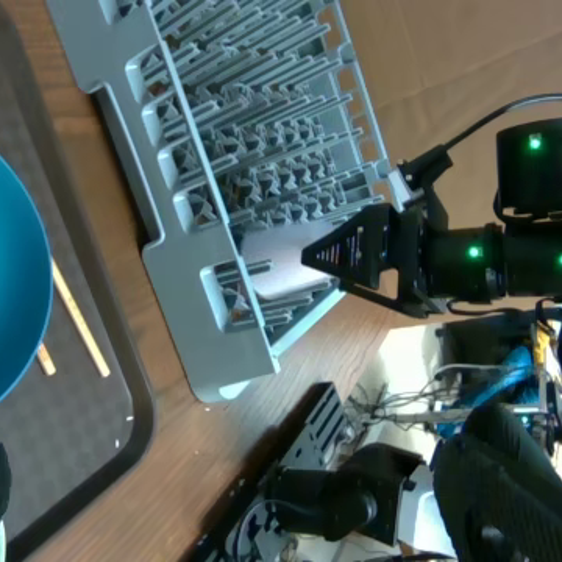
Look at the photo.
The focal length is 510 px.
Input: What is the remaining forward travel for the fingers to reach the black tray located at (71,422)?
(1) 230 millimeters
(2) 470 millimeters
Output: 1
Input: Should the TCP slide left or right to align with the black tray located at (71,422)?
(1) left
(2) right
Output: 1
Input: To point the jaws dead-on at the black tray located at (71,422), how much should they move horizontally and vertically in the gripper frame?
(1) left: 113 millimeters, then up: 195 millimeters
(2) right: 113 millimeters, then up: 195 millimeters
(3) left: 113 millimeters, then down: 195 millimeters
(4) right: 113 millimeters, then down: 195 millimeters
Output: 3
